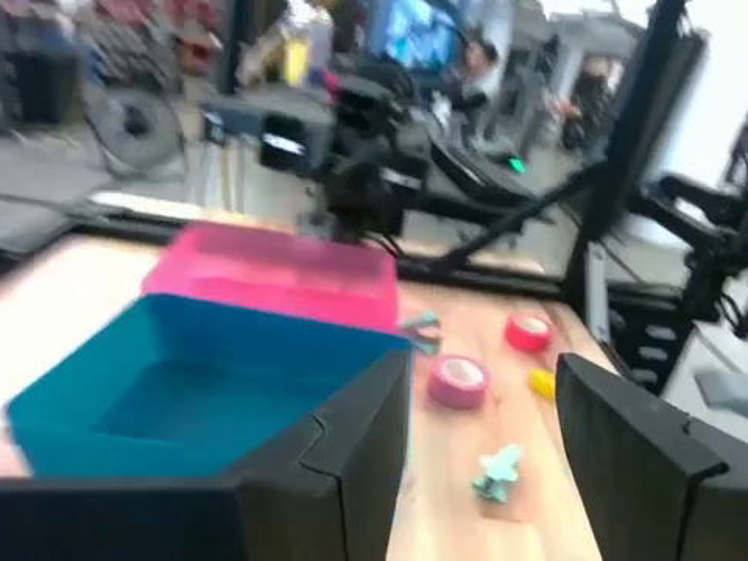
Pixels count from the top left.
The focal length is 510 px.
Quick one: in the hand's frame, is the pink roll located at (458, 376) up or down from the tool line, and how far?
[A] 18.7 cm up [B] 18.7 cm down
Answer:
B
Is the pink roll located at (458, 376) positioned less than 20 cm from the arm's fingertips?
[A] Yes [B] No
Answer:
B
